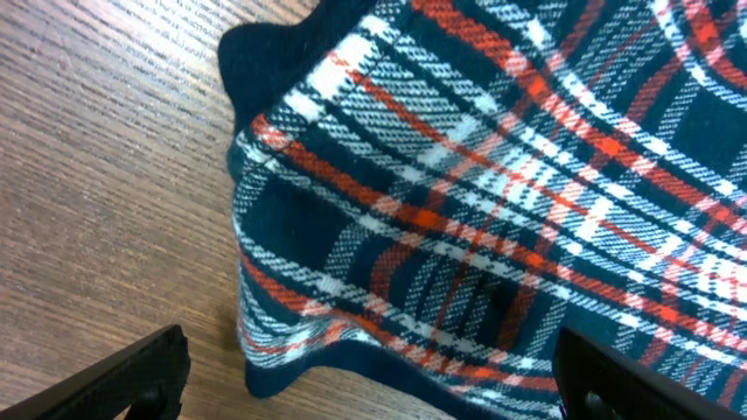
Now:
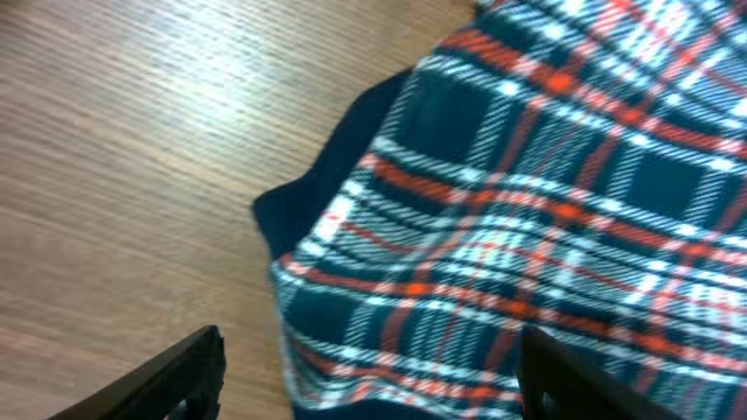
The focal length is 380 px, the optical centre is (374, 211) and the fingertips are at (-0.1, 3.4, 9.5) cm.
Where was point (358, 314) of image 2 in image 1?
[345, 238]
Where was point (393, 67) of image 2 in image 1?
out of view
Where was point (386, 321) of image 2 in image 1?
[380, 259]
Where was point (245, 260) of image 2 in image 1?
[194, 163]
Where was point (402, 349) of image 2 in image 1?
[394, 300]
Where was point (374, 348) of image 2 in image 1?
[361, 286]
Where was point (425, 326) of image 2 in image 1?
[426, 275]
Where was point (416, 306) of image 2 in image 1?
[420, 246]
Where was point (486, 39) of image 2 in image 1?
out of view
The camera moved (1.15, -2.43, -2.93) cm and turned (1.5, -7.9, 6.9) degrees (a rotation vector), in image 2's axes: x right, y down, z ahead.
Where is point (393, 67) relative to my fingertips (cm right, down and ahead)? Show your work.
Match in image 1: out of view, so can't triangulate
Depth by eye ≈ 13.9 cm
Right of the camera = (x - centre x) * depth / focal length = (393 - 374) * 13.9 / 380 = 0.7 cm
Down from the camera = (y - centre y) * depth / focal length = (67 - 211) * 13.9 / 380 = -5.3 cm
Offset = (right, down, depth) - fingertips = (0.7, -5.3, 13.9) - (-0.1, 3.4, 9.5) = (0.8, -8.7, 4.4) cm
Is that point where the fingertips would close? no
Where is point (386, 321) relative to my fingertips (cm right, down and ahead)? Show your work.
Match in image 1: (380, 259)
Lens distortion: small
With the camera's turn undone = (380, 259) rotated by (-1.5, 7.9, -6.9) degrees = (439, 266)
Parallax in y = 266 - 321 = -55 px
Pixels from centre = 266 - 211 = 55 px
Depth = (focal length * move down - pixels from centre * move ahead) / parallax = (380 * (-2.43) - 55 * (-2.93)) / (-55) = (-923.4 - (-161.15)) / (-55) = -762.25 / (-55) = 13.9 cm
Right of the camera = (x - centre x) * depth / focal length = (386 - 374) * 13.9 / 380 = 0.4 cm
Down from the camera = (y - centre y) * depth / focal length = (321 - 211) * 13.9 / 380 = 4.0 cm
Offset = (right, down, depth) - fingertips = (0.4, 4.0, 13.9) - (-0.1, 3.4, 9.5) = (0.5, 0.6, 4.4) cm
Is that point where the fingertips would close? no
